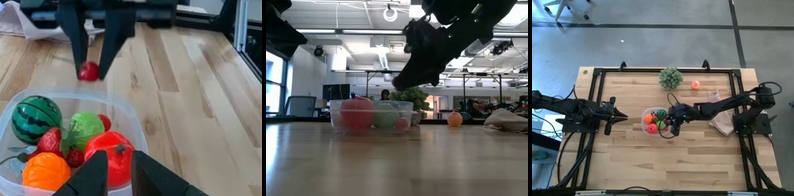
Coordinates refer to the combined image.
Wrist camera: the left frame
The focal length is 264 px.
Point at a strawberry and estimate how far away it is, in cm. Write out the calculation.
Pixel: (50, 140)
Edge pixels: (40, 139), (60, 142)
Span in the image = sqrt((60 - 40)^2 + (142 - 139)^2) = 20 px
Real span ≈ 2.4 cm
Distance = focal length * real span / span in the image = 264 * 2.4 / 20 = 31.7 cm
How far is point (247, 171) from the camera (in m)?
0.353
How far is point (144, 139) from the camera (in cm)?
35.6
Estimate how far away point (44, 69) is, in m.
0.491
